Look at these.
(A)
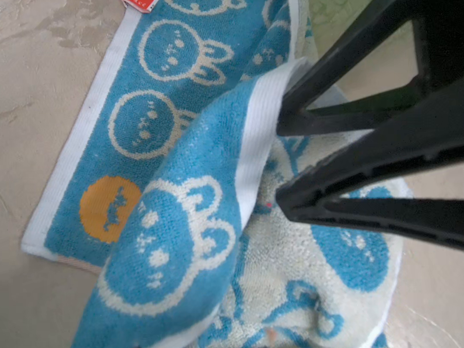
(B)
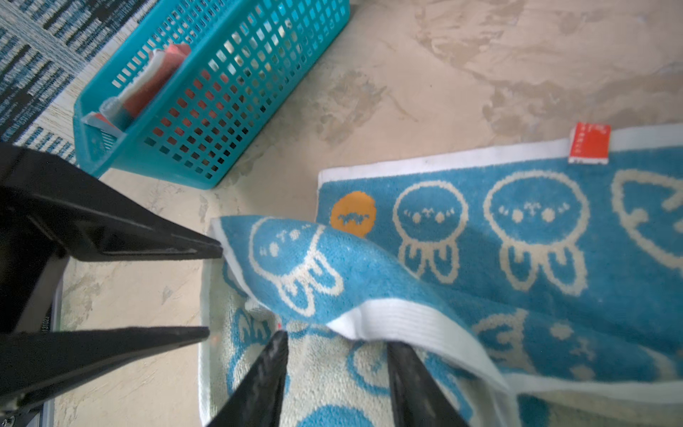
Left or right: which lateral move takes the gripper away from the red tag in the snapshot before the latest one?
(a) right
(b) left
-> a
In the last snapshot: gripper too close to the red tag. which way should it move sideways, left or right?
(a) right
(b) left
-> b
